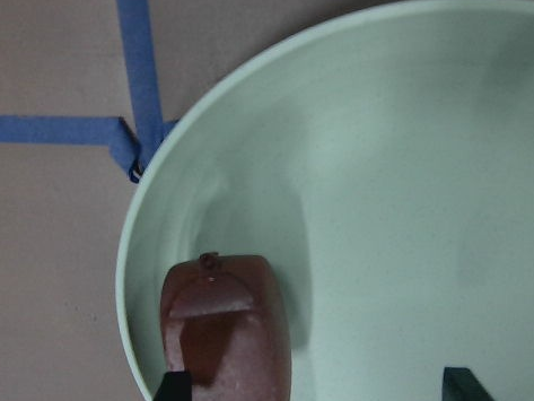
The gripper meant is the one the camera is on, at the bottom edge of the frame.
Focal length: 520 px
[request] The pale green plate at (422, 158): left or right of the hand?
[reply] right
